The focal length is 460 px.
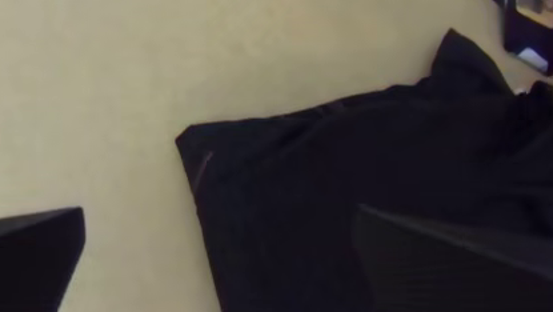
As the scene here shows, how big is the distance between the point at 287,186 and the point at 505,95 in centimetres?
20.2

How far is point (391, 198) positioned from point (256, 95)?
124 millimetres

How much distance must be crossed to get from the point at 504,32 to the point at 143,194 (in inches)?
15.23

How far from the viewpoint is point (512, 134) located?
33.4cm

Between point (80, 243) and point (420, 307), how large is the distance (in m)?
0.076

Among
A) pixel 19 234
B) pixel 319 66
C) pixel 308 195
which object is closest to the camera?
pixel 19 234

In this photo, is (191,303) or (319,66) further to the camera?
(319,66)

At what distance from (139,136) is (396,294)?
0.801ft

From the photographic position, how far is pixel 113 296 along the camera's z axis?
0.857 ft

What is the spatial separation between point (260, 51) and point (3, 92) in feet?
0.652

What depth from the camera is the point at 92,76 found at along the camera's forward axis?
308 mm

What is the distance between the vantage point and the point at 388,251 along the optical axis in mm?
96

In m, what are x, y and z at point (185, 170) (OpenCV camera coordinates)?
(-0.059, 0.010, 0.298)

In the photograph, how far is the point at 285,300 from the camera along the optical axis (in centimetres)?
28.1

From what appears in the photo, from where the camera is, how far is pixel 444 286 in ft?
0.251

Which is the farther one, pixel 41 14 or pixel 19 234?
pixel 41 14

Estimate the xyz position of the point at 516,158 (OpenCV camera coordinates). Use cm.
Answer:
(18.8, 0.6, 32.5)

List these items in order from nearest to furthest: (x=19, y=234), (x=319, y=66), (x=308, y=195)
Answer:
(x=19, y=234), (x=308, y=195), (x=319, y=66)

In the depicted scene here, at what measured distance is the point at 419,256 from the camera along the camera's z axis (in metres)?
0.084

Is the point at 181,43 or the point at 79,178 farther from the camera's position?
the point at 181,43

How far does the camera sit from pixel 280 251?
292 millimetres

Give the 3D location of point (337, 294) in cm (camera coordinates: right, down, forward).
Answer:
(4.1, 9.0, 29.1)

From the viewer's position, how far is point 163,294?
0.888 ft
